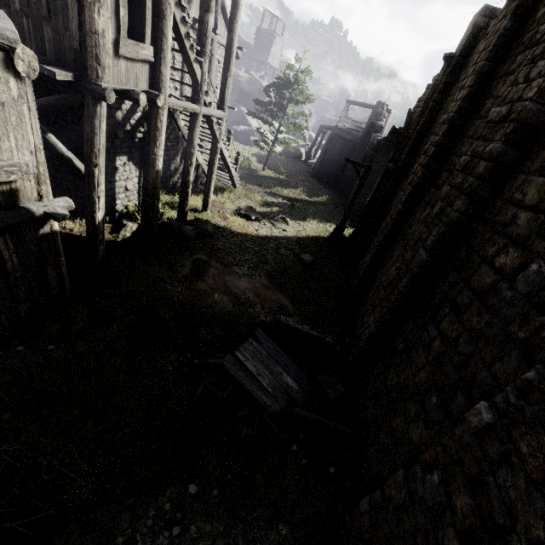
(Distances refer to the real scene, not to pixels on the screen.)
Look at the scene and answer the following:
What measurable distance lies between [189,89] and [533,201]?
1397 cm

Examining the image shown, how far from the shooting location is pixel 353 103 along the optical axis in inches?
1198

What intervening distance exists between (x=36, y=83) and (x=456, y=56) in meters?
15.7

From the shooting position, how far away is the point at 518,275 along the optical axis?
12.4ft

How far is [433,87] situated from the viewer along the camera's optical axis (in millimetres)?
12586

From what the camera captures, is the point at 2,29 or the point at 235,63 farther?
the point at 235,63

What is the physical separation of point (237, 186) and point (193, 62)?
29.2 feet

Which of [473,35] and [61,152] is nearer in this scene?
[61,152]

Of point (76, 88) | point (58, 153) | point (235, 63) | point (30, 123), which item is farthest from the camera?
point (235, 63)

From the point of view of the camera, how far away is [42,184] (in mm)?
5379

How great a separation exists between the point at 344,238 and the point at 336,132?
51.9ft

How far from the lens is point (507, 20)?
7141mm

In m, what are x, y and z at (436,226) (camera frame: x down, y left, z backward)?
(-1.01, -3.63, -6.04)

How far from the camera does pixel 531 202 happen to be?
4.11m

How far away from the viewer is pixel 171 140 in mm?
12891

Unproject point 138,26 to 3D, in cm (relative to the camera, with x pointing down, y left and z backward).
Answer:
(-622, 339, -689)

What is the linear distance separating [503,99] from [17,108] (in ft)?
29.3

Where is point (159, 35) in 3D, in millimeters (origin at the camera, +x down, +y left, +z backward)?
(-6306, 3000, -7246)

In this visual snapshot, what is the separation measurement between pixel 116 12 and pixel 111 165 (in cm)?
504

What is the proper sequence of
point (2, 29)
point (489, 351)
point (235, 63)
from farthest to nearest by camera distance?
point (235, 63)
point (2, 29)
point (489, 351)

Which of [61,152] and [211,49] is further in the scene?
[211,49]

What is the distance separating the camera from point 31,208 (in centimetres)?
531

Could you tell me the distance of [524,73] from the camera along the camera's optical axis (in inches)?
199
